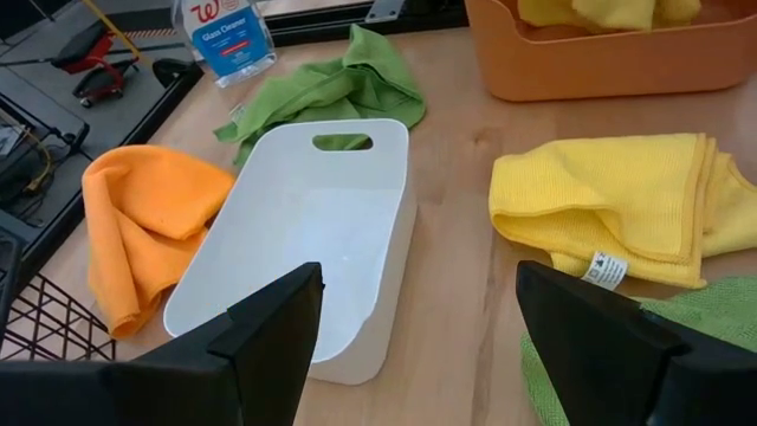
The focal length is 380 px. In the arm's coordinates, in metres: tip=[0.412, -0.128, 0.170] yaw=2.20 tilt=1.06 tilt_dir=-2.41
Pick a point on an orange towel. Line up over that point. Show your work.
Orange towel: at (141, 225)
Spot straight below the gripper: (452, 423)
Gap right in the image: about -0.290 m
Gap up in the image: about 0.189 m
Image right, in the arm's axes = (cos(yaw), sin(yaw)) = (cos(2.20), sin(2.20)) = (-0.589, 0.808)
Image up, in the arm's axes = (-sin(yaw), cos(yaw)) = (-0.808, -0.589)
Move = gap right * image right + gap up * image up = -0.290 * (-0.589, 0.808) + 0.189 * (-0.808, -0.589) = (0.018, -0.346) m
Goal = tip + move = (0.412, -0.128) + (0.018, -0.346) = (0.430, -0.474) m
Length of the move = sqrt(0.018^2 + (-0.346)^2) = 0.346 m
Already lined up (within 0.02 m)? 0.346 >= 0.02, so no
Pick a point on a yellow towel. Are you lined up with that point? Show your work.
Yellow towel: at (603, 213)
Spot straight below the gripper: (452, 423)
Gap right in the image: about 0.123 m
Gap up in the image: about 0.117 m
Image right, in the arm's axes = (cos(yaw), sin(yaw)) = (cos(2.20), sin(2.20)) = (-0.589, 0.808)
Image up, in the arm's axes = (-sin(yaw), cos(yaw)) = (-0.808, -0.589)
Move = gap right * image right + gap up * image up = 0.123 * (-0.589, 0.808) + 0.117 * (-0.808, -0.589) = (-0.167, 0.030) m
Goal = tip + move = (0.412, -0.128) + (-0.167, 0.030) = (0.245, -0.098) m
Length of the move = sqrt((-0.167)^2 + 0.030^2) = 0.170 m
Lined up (within 0.02 m)? 0.170 >= 0.02, so no
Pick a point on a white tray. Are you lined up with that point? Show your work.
White tray: at (310, 241)
Spot straight below the gripper: (452, 423)
Gap right in the image: about -0.112 m
Gap up in the image: about 0.157 m
Image right, in the arm's axes = (cos(yaw), sin(yaw)) = (cos(2.20), sin(2.20)) = (-0.589, 0.808)
Image up, in the arm's axes = (-sin(yaw), cos(yaw)) = (-0.808, -0.589)
Move = gap right * image right + gap up * image up = -0.112 * (-0.589, 0.808) + 0.157 * (-0.808, -0.589) = (-0.061, -0.183) m
Goal = tip + move = (0.412, -0.128) + (-0.061, -0.183) = (0.351, -0.311) m
Length of the move = sqrt((-0.061)^2 + (-0.183)^2) = 0.193 m
Lined up (within 0.02 m)? 0.193 >= 0.02, so no
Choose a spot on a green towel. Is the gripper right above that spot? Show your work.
Green towel: at (331, 88)
Spot straight below the gripper: (452, 423)
Gap right in the image: about -0.088 m
Gap up in the image: about 0.318 m
Image right, in the arm's axes = (cos(yaw), sin(yaw)) = (cos(2.20), sin(2.20)) = (-0.589, 0.808)
Image up, in the arm's axes = (-sin(yaw), cos(yaw)) = (-0.808, -0.589)
Move = gap right * image right + gap up * image up = -0.088 * (-0.589, 0.808) + 0.318 * (-0.808, -0.589) = (-0.205, -0.258) m
Goal = tip + move = (0.412, -0.128) + (-0.205, -0.258) = (0.207, -0.386) m
Length of the move = sqrt((-0.205)^2 + (-0.258)^2) = 0.330 m
Lined up (within 0.02 m)? 0.330 >= 0.02, so no
